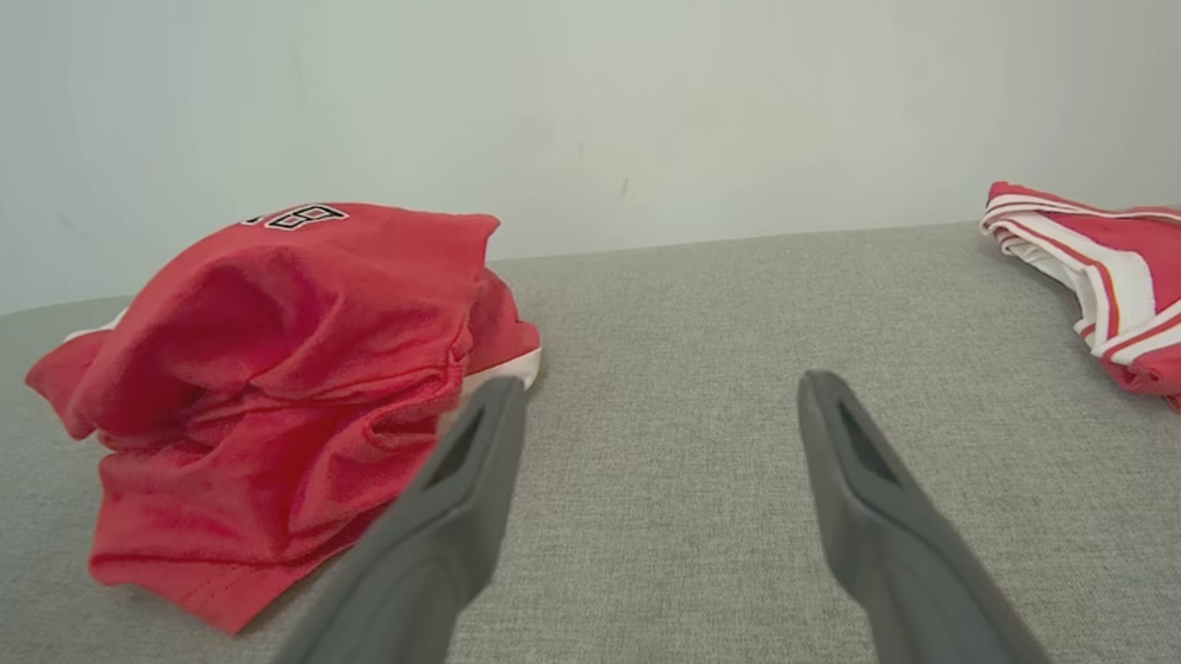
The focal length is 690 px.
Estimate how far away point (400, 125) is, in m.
0.60
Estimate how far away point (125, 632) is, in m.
0.22
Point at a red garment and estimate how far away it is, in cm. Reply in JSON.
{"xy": [266, 385], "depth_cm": 21.3}
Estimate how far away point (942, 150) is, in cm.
57.1
